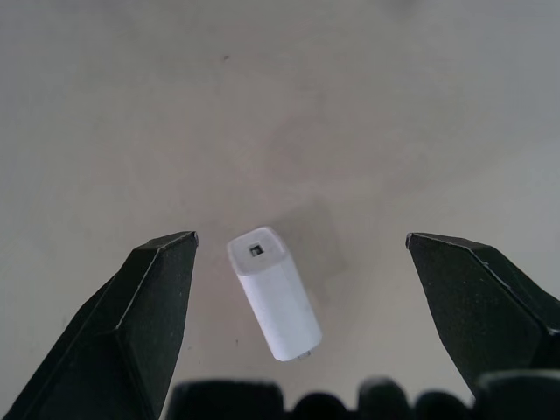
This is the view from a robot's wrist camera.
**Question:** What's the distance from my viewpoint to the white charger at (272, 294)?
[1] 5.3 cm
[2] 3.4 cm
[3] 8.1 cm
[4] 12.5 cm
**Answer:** [4] 12.5 cm

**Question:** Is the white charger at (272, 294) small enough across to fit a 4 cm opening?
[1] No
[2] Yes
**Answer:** [2] Yes

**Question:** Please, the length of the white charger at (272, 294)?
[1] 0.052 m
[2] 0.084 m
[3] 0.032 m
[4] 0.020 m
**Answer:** [1] 0.052 m

